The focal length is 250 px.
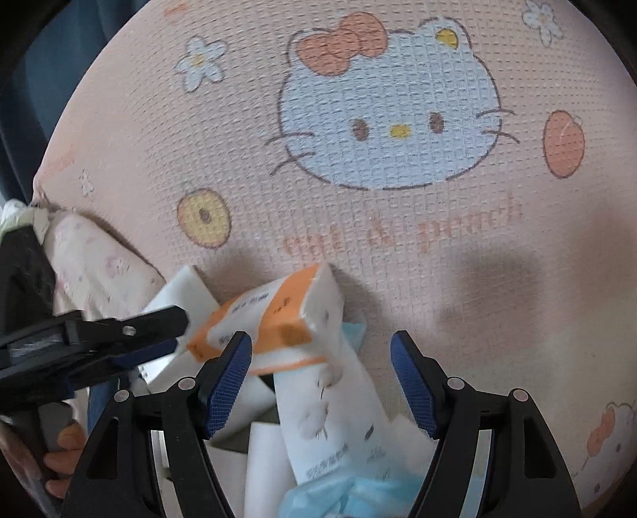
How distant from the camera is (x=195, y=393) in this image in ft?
0.215

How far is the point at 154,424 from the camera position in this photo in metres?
0.054

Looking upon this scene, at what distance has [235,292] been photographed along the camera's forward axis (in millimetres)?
229

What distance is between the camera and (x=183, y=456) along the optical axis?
0.039 metres

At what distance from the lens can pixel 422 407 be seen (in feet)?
0.224

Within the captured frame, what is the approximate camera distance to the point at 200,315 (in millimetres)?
210

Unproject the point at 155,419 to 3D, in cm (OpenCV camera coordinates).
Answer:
(-5.2, 4.9, 5.4)

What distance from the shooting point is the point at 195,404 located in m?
0.063

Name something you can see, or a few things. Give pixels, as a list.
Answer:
- white-blue tissue pack [331, 430]

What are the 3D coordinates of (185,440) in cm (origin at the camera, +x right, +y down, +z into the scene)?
(-3.4, 4.5, 4.4)

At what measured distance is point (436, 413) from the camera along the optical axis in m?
0.059
